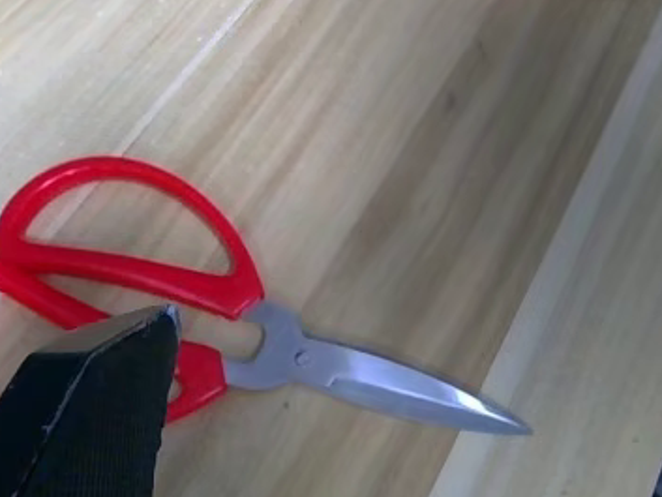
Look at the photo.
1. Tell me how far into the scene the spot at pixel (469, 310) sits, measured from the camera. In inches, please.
Estimated at 9 in.
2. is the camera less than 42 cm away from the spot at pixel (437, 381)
yep
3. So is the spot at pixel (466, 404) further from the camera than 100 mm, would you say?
yep
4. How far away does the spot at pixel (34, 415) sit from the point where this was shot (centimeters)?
Looks like 7 cm.
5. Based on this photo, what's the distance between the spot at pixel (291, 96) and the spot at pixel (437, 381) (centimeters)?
About 11 cm apart.
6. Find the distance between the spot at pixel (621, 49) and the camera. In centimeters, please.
Depth: 27 cm.
